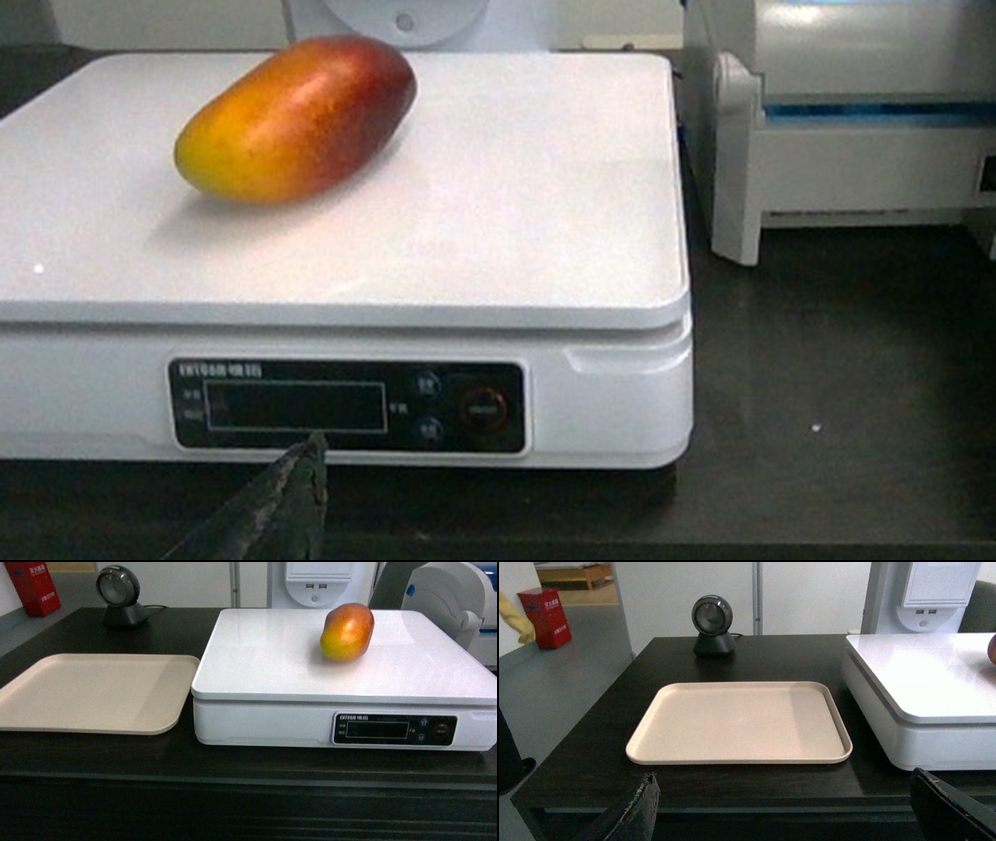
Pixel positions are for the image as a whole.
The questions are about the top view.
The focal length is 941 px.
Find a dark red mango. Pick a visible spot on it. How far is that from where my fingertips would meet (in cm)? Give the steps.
Where the fingertips would meet: at (697, 467), depth ≈ 10.1 cm
Dark red mango: at (297, 122), depth ≈ 37.7 cm
Forward = object depth - fingertip depth = 37.7 - 10.1 = 27.6 cm
Right of the fingertips ≈ -13.6 cm
Down from the fingertips ≈ -7.6 cm
Distance = sqrt(forward^2 + right^2 + down^2) = sqrt(27.6^2 + (-13.6)^2 + (-7.6)^2) = 31.7 cm
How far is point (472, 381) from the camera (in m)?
0.34
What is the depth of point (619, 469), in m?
0.39
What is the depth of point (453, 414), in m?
0.35
